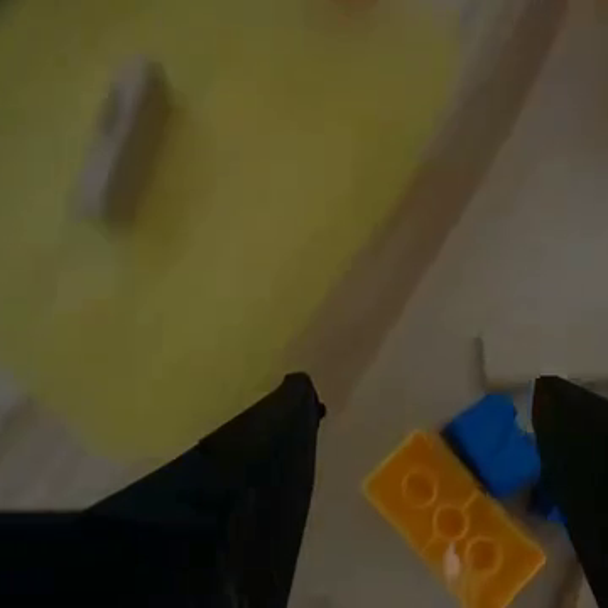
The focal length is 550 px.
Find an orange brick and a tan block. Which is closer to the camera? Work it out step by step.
Orange brick: pixel (455, 517), depth ≈ 19.4 cm
Tan block: pixel (115, 144), depth ≈ 23.1 cm
Comparison: 19.4 < 23.1
Closer: orange brick
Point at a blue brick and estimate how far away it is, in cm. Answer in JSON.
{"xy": [495, 443], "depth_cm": 19.4}
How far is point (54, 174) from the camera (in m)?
0.26
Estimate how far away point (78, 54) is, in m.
0.28
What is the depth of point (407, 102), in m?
0.27
